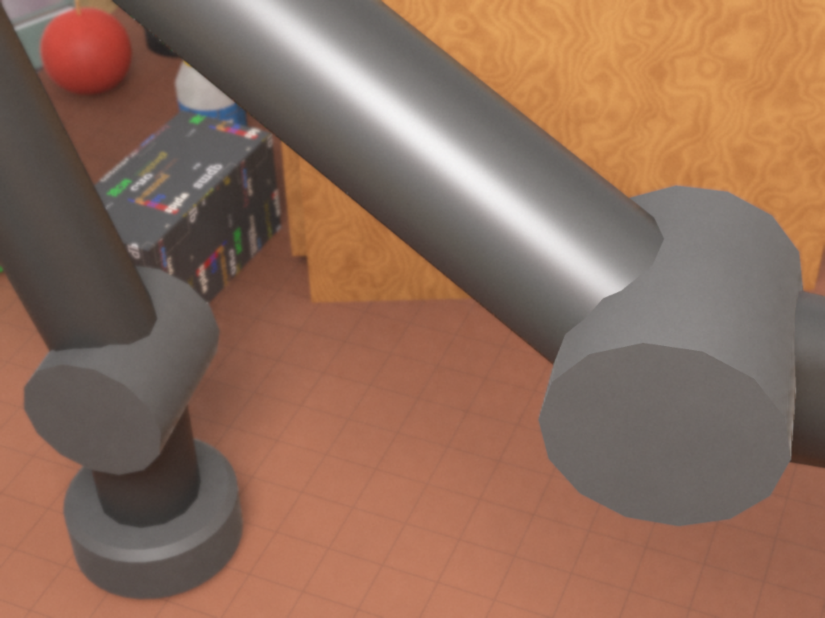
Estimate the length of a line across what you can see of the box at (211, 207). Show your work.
Real size ≈ 9.7 cm
Endpoints: (143, 143), (258, 251)
Size in pixels = √((258 - 143)² + (251 - 143)²) = 158 px
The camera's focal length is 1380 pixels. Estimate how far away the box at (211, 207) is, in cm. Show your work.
Distance from the camera = focal length × real size / size in pixels = 1380 × 9.7 / 158 = 84.7 cm
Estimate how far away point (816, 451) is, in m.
0.382
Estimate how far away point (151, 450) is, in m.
0.594
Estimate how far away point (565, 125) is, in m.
0.754
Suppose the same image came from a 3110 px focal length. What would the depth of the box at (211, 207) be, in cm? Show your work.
Distance from the camera = focal length × real size / size in pixels = 3110 × 9.7 / 158 = 190.9 cm
